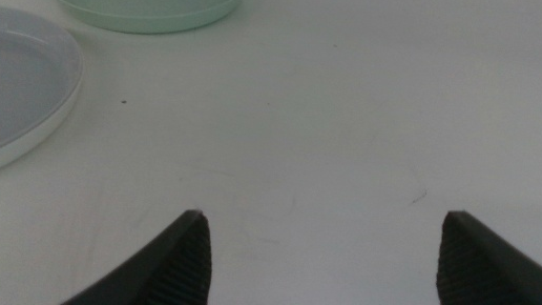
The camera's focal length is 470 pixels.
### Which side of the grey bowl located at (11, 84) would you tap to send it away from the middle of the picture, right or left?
right

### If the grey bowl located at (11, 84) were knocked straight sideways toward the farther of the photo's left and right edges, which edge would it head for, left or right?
right

